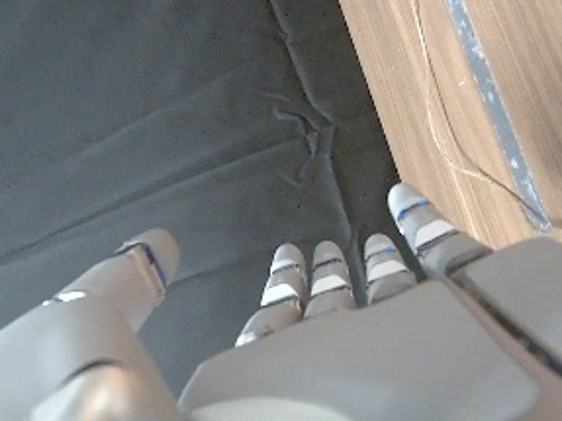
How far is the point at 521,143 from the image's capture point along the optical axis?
0.783ft

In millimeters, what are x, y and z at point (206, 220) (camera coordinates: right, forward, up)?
(-89, 512, -11)

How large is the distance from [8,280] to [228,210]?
28.7 cm

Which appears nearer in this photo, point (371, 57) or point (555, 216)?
point (555, 216)

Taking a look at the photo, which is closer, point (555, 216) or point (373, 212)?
point (555, 216)

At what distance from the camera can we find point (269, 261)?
497mm

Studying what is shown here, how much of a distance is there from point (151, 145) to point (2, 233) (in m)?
0.218

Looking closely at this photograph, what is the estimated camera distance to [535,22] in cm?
19.6

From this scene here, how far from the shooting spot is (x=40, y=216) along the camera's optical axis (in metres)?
0.537

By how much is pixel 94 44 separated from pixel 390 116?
40.0 centimetres

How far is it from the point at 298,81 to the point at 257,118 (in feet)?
0.213

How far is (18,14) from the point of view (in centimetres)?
60.4

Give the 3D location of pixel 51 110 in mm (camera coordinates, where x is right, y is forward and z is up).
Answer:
(-306, 565, 122)

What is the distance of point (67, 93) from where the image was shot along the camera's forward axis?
567 mm

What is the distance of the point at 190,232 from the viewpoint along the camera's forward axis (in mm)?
511

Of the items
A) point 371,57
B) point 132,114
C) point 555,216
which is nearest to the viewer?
point 555,216

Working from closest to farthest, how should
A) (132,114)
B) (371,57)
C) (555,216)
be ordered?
(555,216), (371,57), (132,114)

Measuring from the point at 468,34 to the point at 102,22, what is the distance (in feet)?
1.637

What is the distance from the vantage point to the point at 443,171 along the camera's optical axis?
0.369 meters

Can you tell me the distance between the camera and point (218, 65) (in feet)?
1.788

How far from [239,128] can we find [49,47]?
29.7 cm

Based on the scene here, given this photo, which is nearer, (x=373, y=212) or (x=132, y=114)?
(x=373, y=212)

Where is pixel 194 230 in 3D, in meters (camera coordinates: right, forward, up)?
(-0.103, 0.511, -0.021)
